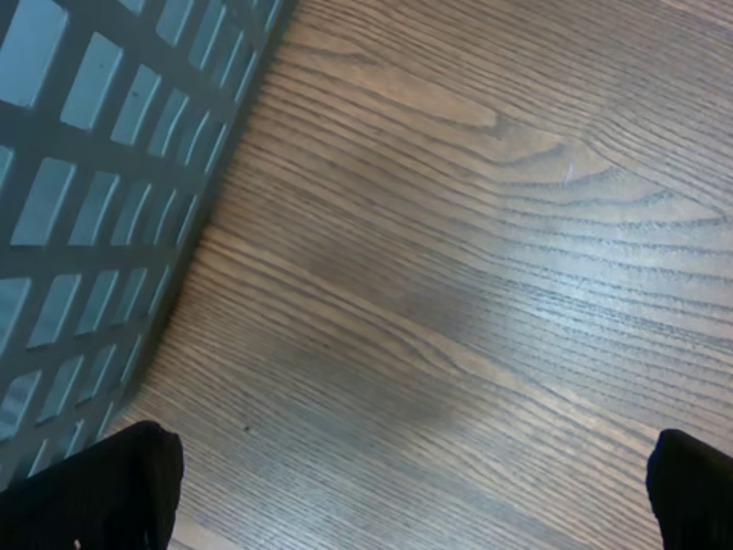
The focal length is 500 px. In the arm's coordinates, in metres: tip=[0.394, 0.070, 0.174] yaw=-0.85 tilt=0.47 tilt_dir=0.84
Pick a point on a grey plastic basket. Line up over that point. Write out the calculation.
Grey plastic basket: at (87, 93)
Spot straight below the gripper: (426, 339)
Offset right in the picture ≈ -0.092 m
Offset up in the picture ≈ 0.083 m
Picture right, in the arm's axes = (cos(yaw), sin(yaw)) = (cos(-0.85), sin(-0.85)) = (0.660, -0.751)
Picture up, in the arm's axes = (-sin(yaw), cos(yaw)) = (0.751, 0.660)
Move = offset right * picture right + offset up * picture up = -0.092 * (0.660, -0.751) + 0.083 * (0.751, 0.660) = (0.002, 0.124) m
Target = tip + move = (0.394, 0.070) + (0.002, 0.124) = (0.396, 0.194) m
Length of the move = sqrt(0.002^2 + 0.124^2) = 0.124 m
Already lined up (within 0.02 m)? 0.124 >= 0.02, so no
